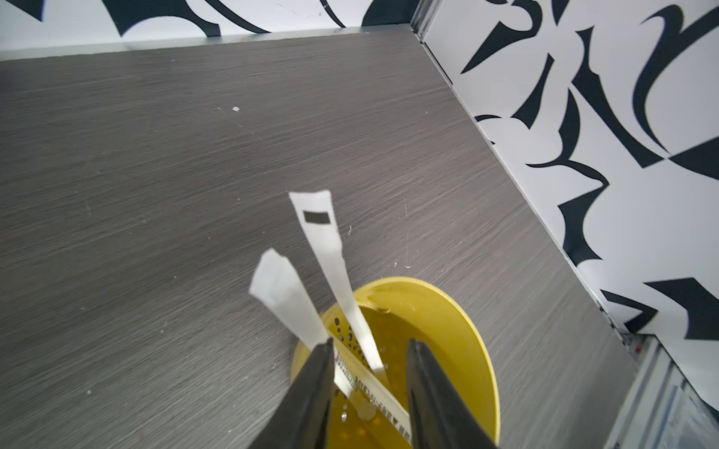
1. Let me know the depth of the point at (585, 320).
40.8 cm.
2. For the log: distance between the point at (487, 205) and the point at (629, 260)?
26.4 cm.
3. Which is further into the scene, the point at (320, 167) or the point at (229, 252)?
The point at (320, 167).
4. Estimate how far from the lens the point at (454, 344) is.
16.8 cm.
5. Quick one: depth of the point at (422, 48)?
53.5 cm.
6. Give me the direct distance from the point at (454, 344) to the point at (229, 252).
23.3 cm.
